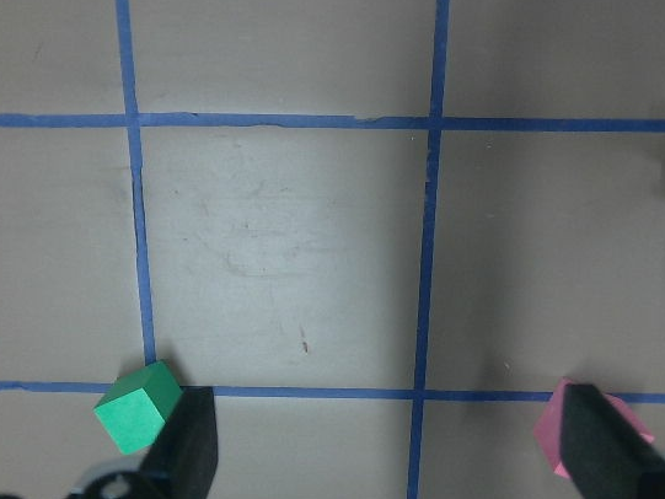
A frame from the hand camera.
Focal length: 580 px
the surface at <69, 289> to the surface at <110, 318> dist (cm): 4.2
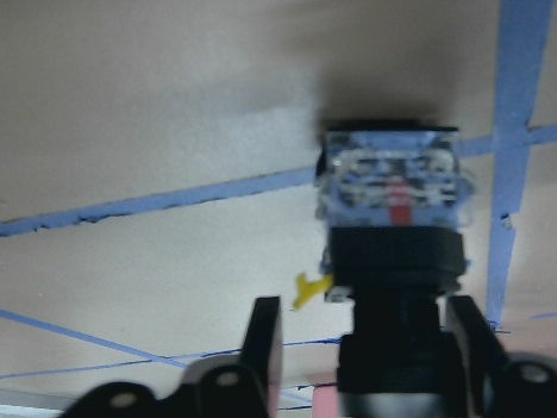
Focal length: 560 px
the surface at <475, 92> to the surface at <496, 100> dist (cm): 0.7
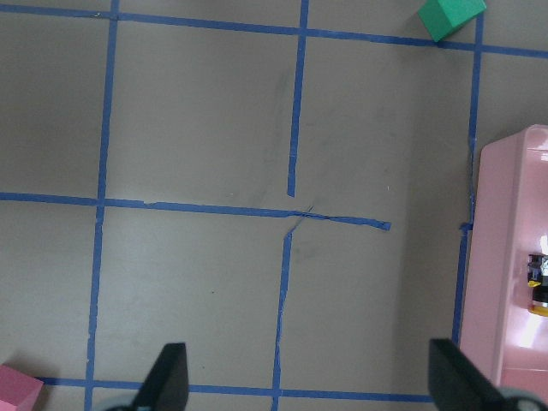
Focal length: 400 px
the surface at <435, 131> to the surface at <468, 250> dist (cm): 16.5
